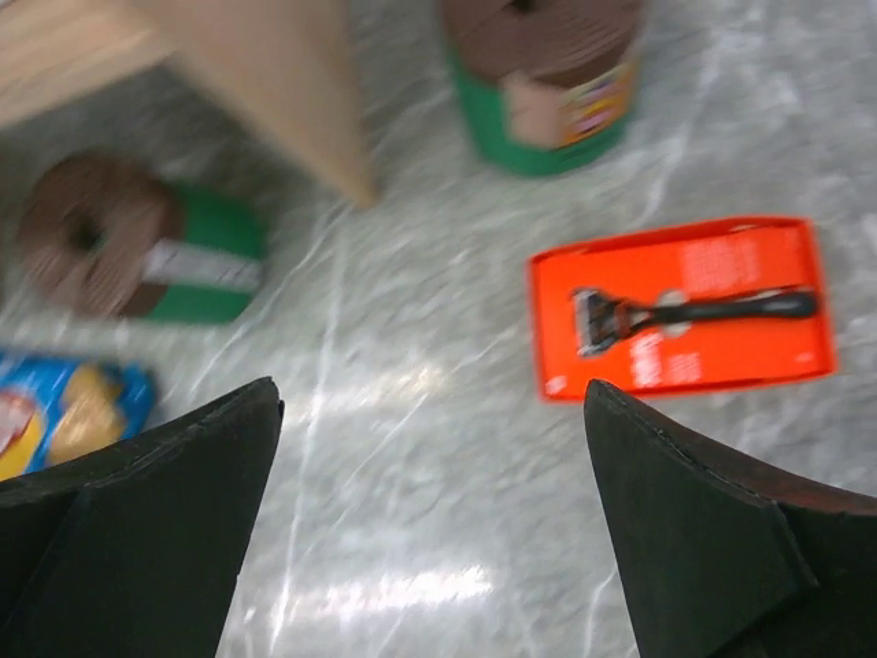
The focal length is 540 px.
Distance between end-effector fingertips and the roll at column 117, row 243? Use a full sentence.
Measured at the fingertips, my distance to the roll at column 117, row 243 is 28.2 centimetres.
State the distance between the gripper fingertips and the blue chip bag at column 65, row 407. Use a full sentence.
The gap between the jaw tips and the blue chip bag at column 65, row 407 is about 39.1 centimetres.
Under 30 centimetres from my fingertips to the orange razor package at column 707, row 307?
yes
